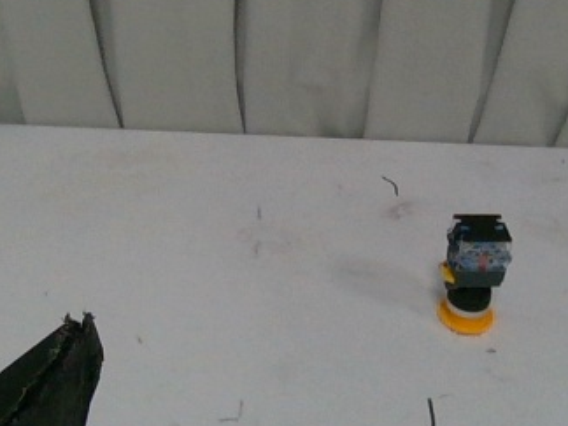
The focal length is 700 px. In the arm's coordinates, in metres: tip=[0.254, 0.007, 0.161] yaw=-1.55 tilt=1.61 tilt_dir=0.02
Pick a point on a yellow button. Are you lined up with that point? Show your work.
Yellow button: pixel (474, 270)
Spot straight below the gripper: below the picture
Gap right in the picture ≈ 0.105 m
Gap up in the picture ≈ 0.288 m
Picture right, in the arm's axes = (cos(yaw), sin(yaw)) = (cos(-1.55), sin(-1.55)) = (0.021, -1.000)
Picture up, in the arm's axes = (-sin(yaw), cos(yaw)) = (1.000, 0.021)
Move = gap right × picture right + gap up × picture up = 0.105 × (0.021, -1.000) + 0.288 × (1.000, 0.021) = (0.290, -0.099) m
Goal = tip + move = (0.254, 0.007) + (0.290, -0.099) = (0.544, -0.092) m
Distance to move = √(0.290² + (-0.099)²) = 0.306 m
Lined up (within 0.02 m)? 0.306 ≥ 0.02, so no
